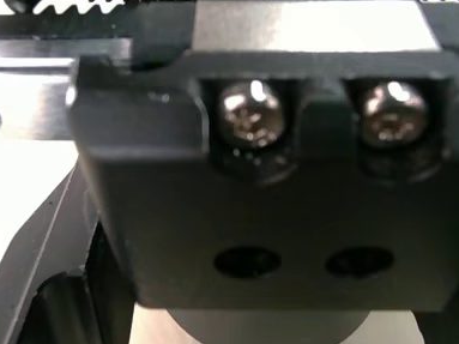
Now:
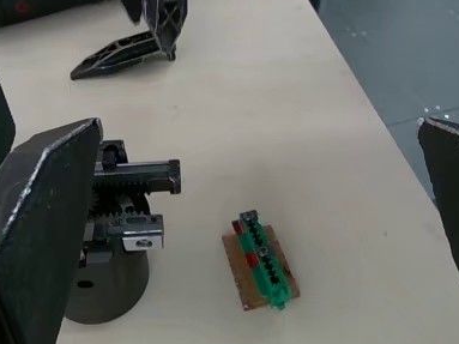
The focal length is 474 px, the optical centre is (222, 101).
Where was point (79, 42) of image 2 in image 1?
out of view
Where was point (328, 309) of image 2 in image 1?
out of view
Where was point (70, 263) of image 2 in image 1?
on the gripper
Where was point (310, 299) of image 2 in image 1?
out of view
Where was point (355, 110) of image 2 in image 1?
out of view
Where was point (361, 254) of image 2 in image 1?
out of view
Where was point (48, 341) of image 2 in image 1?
on the gripper
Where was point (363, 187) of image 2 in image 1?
out of view
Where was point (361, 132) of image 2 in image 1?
out of view
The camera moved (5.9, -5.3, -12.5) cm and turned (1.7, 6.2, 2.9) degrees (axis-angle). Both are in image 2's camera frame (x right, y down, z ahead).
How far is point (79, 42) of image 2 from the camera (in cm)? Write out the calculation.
Same point in image 1: out of view, so can't triangulate
Estimated depth ~ 37.2 cm
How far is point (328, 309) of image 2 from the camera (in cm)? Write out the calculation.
Same point in image 1: out of view, so can't triangulate
Estimated depth ~ 21.6 cm
